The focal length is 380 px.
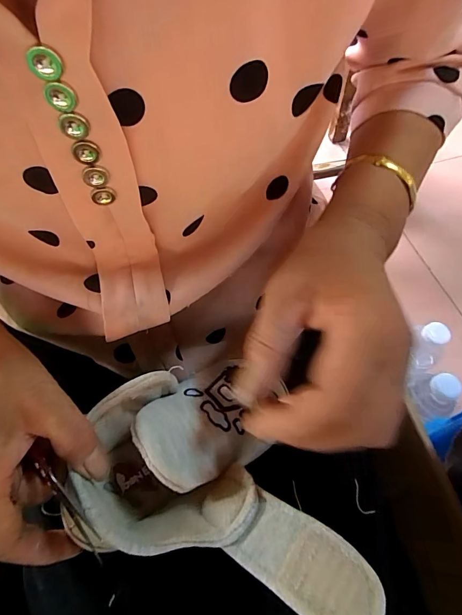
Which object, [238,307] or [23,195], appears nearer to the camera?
[23,195]

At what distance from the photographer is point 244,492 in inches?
8.19

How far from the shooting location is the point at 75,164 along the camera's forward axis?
0.163m

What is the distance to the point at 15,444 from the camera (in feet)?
0.623

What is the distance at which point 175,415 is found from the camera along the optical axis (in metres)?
0.221

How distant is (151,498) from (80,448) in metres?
0.064

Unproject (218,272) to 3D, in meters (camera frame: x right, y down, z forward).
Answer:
(-0.008, -0.023, 0.236)

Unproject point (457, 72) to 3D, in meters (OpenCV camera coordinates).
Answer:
(0.146, -0.152, 0.242)

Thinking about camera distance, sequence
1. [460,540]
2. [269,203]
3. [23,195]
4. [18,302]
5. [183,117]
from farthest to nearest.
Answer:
[460,540], [18,302], [269,203], [23,195], [183,117]

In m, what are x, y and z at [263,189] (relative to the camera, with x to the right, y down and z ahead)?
(0.022, -0.080, 0.248)

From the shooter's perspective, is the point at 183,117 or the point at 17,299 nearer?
the point at 183,117

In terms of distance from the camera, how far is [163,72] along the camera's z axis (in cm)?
14.3

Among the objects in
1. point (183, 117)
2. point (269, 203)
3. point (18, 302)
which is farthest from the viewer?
point (18, 302)

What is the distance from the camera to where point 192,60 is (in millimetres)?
141

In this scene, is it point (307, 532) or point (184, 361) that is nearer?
point (307, 532)

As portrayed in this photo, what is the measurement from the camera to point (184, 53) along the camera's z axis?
0.455ft

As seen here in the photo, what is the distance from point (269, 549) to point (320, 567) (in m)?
0.023

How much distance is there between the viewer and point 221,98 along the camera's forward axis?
0.505ft

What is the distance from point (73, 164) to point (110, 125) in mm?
27

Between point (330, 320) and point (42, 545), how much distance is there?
187 mm

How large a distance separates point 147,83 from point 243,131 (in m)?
0.050

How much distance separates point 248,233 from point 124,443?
155 mm

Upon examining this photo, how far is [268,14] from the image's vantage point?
136 millimetres
